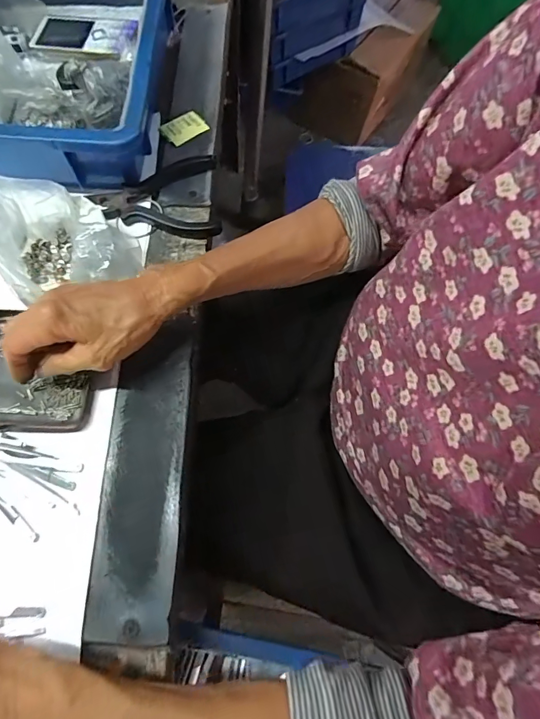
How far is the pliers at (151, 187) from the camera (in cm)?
38.5
